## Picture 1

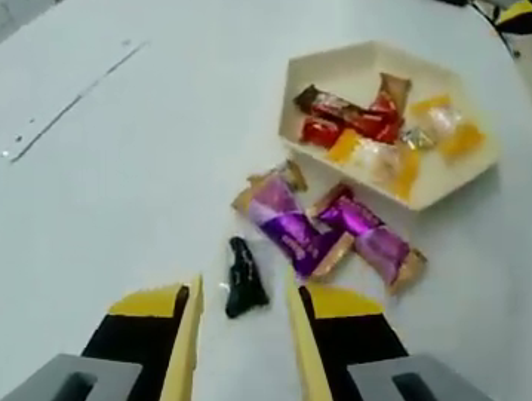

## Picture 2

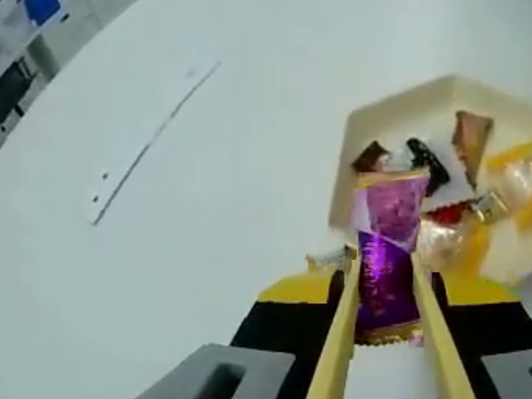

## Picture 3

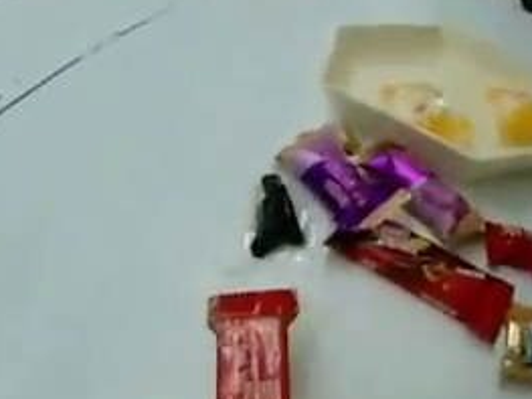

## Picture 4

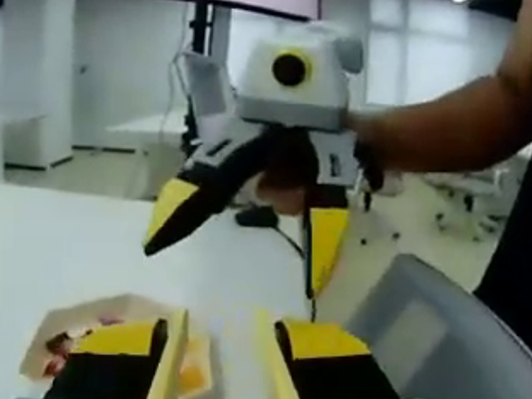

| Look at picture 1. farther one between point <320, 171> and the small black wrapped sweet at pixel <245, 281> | Point <320, 171> |
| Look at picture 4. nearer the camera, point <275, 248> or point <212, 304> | Point <212, 304> |
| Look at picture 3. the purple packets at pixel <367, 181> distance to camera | 9.1 inches |
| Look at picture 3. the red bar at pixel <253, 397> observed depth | 5.3 inches |
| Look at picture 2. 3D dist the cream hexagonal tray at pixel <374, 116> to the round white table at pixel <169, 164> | 9.4 inches |
